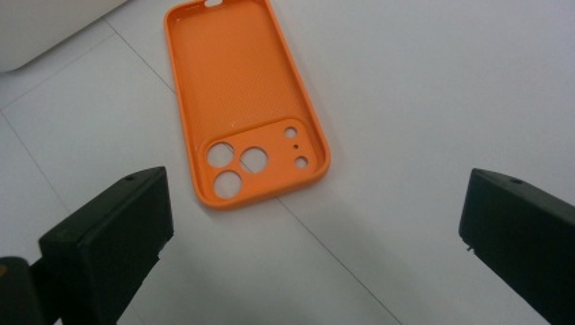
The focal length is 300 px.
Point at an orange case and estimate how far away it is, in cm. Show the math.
Location: (244, 102)
Endpoints: (181, 111), (303, 87)
Size in pixels = sqrt((303 - 181)**2 + (111 - 87)**2) = 124 px
True size ~ 7.7 cm
Distance = focal length * true size / size in pixels = 300 * 7.7 / 124 = 18.6 cm
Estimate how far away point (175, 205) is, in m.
0.166
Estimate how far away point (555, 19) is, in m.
0.197
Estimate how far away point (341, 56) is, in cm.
19.6
